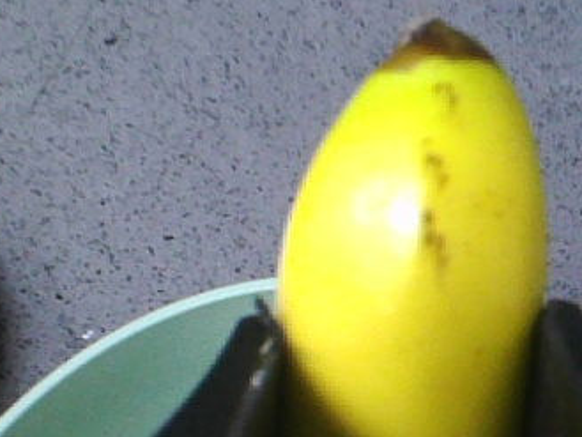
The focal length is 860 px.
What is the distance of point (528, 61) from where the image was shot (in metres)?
0.363

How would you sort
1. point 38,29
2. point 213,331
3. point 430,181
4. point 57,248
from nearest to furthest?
1. point 430,181
2. point 213,331
3. point 57,248
4. point 38,29

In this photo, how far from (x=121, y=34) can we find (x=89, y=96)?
37 millimetres

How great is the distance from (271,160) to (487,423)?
0.287 metres

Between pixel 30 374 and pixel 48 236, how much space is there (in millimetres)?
57

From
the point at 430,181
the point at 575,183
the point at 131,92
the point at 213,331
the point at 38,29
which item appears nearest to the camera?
the point at 430,181

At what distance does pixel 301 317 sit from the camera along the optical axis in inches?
3.87

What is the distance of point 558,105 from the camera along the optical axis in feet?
1.146

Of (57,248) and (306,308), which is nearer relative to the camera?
(306,308)

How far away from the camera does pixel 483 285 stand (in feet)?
0.302

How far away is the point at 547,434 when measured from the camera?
92mm

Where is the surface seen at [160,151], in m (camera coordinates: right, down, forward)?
(-0.056, -0.029, 0.380)

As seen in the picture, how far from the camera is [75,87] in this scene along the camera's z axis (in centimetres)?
40.6

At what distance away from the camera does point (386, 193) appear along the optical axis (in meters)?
0.093

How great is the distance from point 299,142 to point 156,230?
0.069 meters

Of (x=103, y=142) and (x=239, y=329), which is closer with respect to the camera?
(x=239, y=329)

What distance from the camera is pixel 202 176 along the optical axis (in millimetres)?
370

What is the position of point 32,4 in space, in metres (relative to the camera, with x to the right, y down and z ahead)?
(-0.127, -0.106, 0.438)

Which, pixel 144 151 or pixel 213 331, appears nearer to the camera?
pixel 213 331

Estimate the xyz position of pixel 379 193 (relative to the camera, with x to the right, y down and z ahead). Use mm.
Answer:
(10, -3, 93)

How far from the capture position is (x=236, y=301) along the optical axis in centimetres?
23.5

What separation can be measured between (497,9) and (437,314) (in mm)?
316

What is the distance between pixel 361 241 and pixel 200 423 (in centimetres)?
2.4
